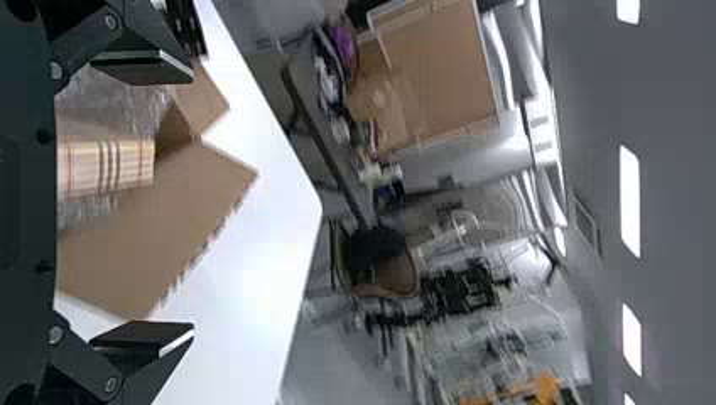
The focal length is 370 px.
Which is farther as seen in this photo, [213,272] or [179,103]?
[213,272]

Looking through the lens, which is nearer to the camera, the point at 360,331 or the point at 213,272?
the point at 213,272

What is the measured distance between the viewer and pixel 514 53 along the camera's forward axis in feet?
13.909

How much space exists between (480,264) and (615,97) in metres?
1.974

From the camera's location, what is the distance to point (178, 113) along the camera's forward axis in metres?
0.381

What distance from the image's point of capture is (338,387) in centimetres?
258.1

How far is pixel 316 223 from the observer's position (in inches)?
34.97

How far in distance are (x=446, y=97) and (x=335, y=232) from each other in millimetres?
2115

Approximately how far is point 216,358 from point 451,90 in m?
3.485

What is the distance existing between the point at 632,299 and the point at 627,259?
674 mm

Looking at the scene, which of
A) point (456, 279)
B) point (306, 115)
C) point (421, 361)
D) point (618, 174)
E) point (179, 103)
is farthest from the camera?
point (421, 361)

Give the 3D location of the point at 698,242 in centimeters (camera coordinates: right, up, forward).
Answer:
(260.1, -32.3, 283.0)

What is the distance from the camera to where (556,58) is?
13.706 feet

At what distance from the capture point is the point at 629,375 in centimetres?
559.1

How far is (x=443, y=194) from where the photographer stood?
507.2cm

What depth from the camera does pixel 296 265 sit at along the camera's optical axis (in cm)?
73.1

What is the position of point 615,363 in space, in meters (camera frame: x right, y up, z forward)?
(4.174, -2.708, 6.025)

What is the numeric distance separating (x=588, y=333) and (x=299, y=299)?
7.764m

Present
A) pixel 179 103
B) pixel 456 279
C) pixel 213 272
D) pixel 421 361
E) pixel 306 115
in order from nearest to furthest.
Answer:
pixel 179 103, pixel 213 272, pixel 306 115, pixel 456 279, pixel 421 361

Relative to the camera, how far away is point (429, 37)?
3295 millimetres

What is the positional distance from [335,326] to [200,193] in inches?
106.55

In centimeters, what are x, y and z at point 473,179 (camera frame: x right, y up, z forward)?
(147.5, 28.3, 492.4)
